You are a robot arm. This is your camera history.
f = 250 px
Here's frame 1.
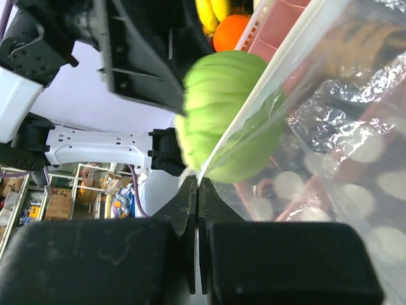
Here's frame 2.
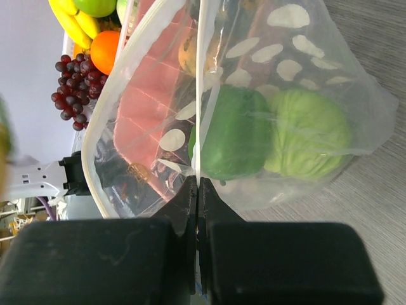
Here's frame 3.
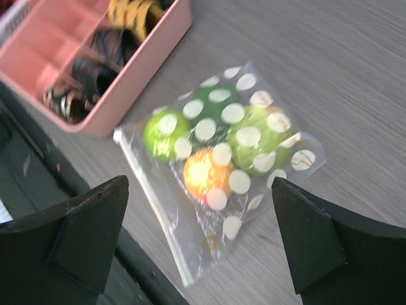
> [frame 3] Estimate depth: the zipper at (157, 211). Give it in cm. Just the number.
33.7
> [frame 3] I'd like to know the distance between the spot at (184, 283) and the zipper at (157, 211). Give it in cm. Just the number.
9.8
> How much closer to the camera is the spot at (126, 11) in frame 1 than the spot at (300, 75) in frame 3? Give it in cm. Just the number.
23.4
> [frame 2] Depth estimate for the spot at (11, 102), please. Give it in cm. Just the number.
64.3
